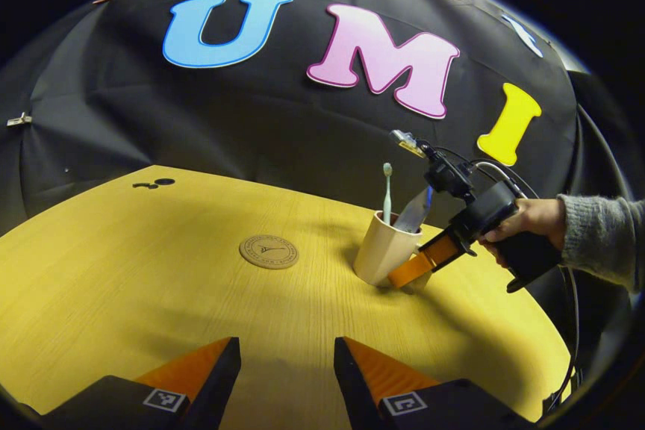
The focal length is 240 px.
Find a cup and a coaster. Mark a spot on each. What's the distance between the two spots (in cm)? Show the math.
Cup: pixel (390, 244), depth ≈ 29.3 cm
Coaster: pixel (267, 250), depth ≈ 35.7 cm
Offset in the image plane ≈ 16.6 cm
Depth offset = 35.7 - 29.3 = 6.4 cm
Total distance = √(offset in the image plane² + depth offset²) = √(16.6² + 6.4²) = 17.8 cm
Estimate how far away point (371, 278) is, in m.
0.326
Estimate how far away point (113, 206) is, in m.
0.368
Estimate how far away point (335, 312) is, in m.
0.266
